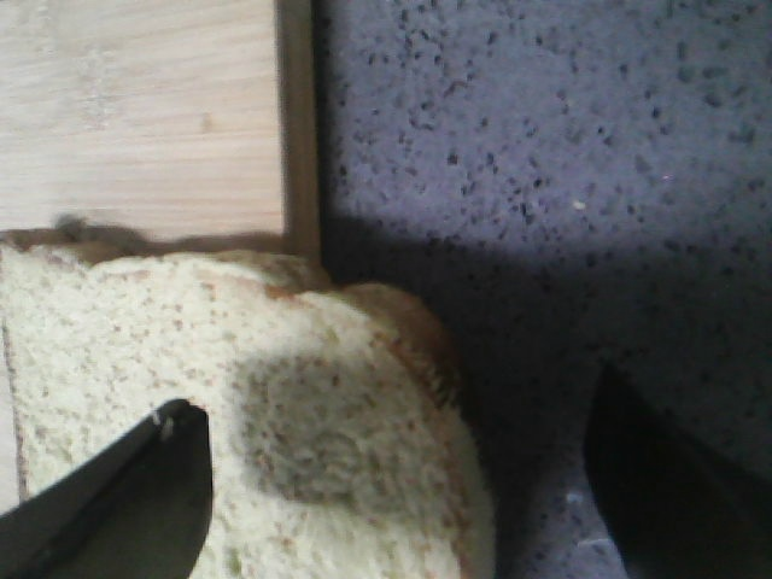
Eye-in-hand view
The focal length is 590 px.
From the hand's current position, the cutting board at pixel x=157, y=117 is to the left.
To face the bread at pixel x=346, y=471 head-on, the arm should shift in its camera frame down.
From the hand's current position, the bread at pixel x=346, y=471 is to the left.
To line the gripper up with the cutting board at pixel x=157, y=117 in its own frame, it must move 2 inches up.
